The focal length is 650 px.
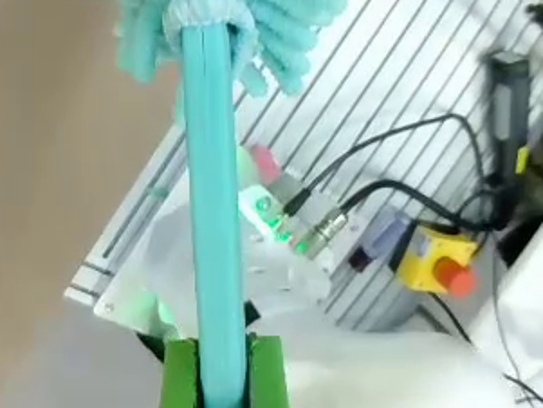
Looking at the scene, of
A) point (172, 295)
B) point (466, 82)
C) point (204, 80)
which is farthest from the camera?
point (466, 82)

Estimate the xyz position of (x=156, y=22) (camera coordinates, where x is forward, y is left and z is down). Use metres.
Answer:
(0.131, 0.023, -0.038)

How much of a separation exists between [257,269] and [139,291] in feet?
0.558

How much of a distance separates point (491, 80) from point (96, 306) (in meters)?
0.536

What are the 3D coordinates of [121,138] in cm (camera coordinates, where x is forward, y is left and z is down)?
(47.2, 10.9, -4.8)

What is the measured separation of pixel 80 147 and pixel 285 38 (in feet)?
1.158

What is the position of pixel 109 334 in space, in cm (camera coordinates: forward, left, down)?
(159.4, 40.3, 33.2)

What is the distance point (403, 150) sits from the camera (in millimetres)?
760

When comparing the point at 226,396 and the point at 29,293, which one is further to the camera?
the point at 29,293

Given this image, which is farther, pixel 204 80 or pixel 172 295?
pixel 172 295

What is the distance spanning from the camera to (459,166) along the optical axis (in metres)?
0.807

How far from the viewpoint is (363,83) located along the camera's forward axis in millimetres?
703

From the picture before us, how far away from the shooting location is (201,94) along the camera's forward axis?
0.405 feet

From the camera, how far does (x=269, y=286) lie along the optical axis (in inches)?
21.99

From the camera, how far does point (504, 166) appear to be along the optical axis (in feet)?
2.636

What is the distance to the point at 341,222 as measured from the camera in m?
0.680

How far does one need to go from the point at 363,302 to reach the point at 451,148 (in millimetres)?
222

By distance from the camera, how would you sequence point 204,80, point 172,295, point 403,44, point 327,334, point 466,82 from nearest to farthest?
point 204,80 → point 327,334 → point 172,295 → point 403,44 → point 466,82

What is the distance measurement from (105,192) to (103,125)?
54 millimetres

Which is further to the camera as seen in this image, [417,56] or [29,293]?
[417,56]

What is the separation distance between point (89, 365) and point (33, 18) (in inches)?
53.36

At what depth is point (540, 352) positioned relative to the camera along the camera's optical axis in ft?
2.615

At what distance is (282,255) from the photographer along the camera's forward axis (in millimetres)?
619
